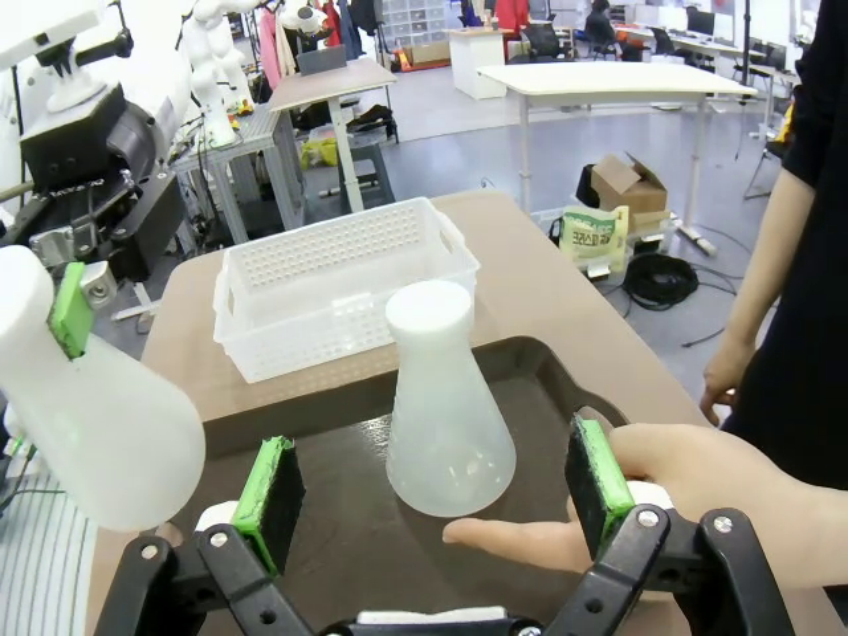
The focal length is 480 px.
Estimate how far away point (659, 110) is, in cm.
434.9
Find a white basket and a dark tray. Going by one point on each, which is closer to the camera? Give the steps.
White basket: at (301, 294), depth ≈ 63.4 cm
Dark tray: at (366, 553), depth ≈ 33.6 cm
Compare the depths: 33.6 < 63.4
Closer to the camera: dark tray
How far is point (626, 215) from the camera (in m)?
1.796
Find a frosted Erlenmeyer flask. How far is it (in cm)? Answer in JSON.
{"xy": [115, 431], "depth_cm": 19.0}
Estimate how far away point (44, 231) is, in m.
0.185
